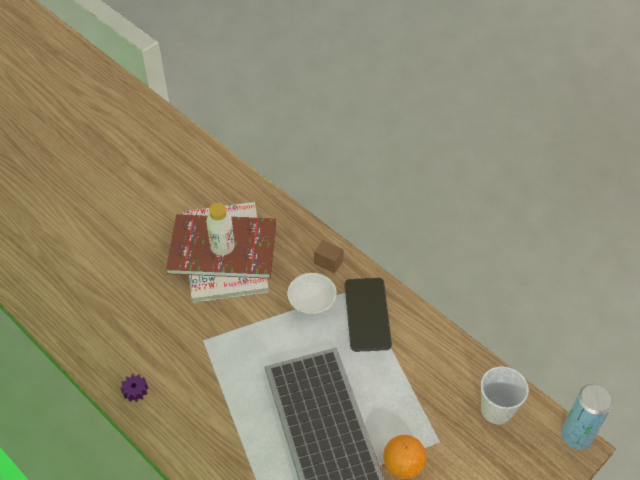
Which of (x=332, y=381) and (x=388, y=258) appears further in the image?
(x=388, y=258)

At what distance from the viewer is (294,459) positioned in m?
1.467

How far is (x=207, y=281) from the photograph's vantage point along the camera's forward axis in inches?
65.89

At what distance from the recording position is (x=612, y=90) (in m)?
3.355

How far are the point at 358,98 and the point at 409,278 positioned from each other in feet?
2.644

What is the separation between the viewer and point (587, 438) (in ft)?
4.778

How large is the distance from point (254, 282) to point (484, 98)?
6.229 feet

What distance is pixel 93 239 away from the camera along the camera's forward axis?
68.90 inches

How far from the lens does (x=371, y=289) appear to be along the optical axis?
5.486 ft

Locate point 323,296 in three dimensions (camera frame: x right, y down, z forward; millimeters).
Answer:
(6, 103, 1668)

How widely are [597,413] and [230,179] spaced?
0.845 meters

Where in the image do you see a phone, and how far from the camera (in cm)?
(367,315), 163.8 cm

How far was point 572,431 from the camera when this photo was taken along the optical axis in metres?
1.459

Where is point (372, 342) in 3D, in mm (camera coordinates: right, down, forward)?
(92, 180, 1605)

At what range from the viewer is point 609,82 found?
3.380m

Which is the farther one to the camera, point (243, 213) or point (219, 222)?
point (243, 213)

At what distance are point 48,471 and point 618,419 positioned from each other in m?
1.573

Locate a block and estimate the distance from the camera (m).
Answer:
(328, 256), 1.680 m
